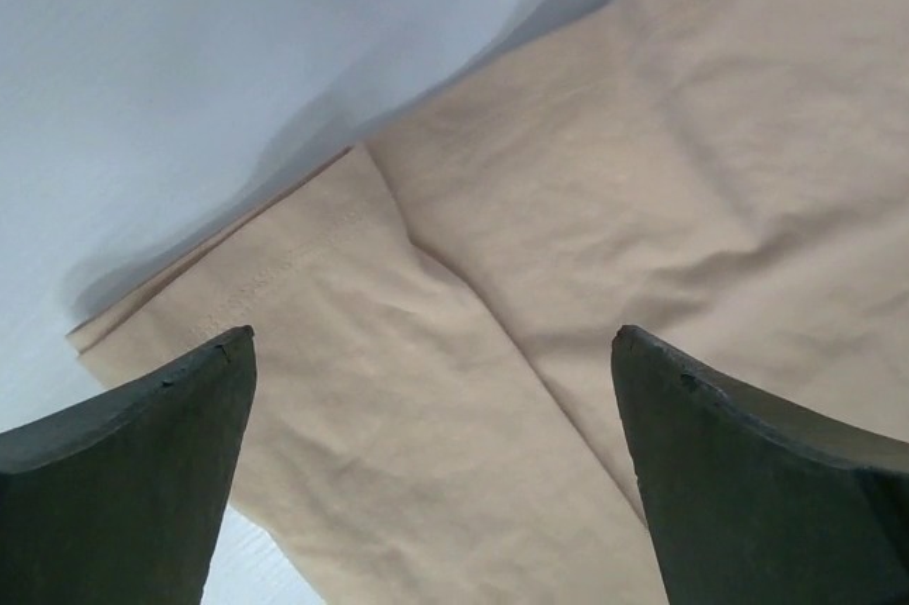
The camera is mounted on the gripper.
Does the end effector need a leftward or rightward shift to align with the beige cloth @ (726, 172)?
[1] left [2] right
2
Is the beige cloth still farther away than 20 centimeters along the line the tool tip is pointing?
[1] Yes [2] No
2
